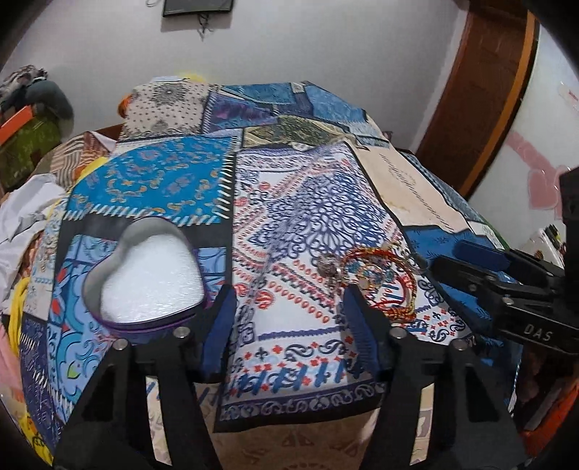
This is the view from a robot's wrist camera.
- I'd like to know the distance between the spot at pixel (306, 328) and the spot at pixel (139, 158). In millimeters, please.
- Somewhere around 296 millimetres.
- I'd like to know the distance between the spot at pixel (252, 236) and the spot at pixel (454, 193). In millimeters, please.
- Somewhere around 375 millimetres.
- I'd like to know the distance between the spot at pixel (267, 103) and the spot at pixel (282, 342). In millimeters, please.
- Somewhere around 700 millimetres.
